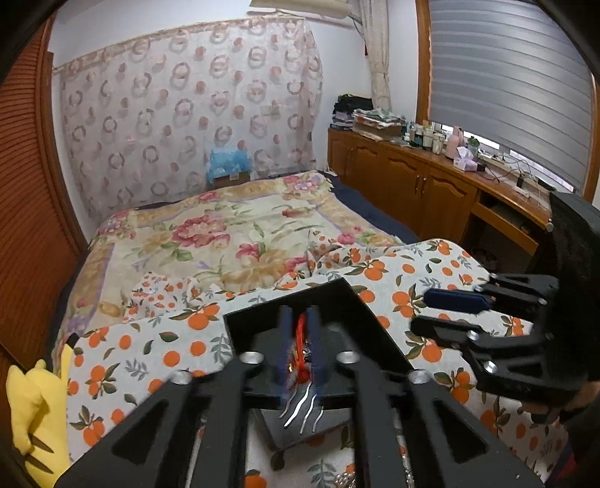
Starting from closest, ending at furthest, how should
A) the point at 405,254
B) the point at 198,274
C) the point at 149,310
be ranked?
the point at 405,254 → the point at 149,310 → the point at 198,274

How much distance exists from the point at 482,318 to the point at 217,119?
201.6cm

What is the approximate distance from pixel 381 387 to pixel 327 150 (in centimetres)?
234.7

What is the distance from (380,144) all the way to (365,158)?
0.210m

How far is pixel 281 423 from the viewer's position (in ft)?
0.552

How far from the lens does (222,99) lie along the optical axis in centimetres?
148.2

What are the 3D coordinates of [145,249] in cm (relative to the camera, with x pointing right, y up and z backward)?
(-68.0, 2.8, -85.4)

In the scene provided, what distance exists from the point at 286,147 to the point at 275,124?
235mm

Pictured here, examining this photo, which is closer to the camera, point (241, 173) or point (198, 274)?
point (198, 274)

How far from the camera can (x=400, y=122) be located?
4.733 feet

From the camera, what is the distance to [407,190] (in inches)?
55.48

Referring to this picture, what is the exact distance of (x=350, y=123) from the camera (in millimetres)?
1770

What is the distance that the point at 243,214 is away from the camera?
1.070m

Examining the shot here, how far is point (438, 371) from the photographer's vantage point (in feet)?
0.660

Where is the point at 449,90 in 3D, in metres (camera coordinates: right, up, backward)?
(1.156, 1.270, -1.144)

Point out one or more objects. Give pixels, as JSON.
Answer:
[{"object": "red cord bracelet", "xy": [300, 338]}]

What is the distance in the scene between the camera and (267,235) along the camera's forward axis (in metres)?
0.909

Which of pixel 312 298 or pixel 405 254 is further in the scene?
pixel 405 254
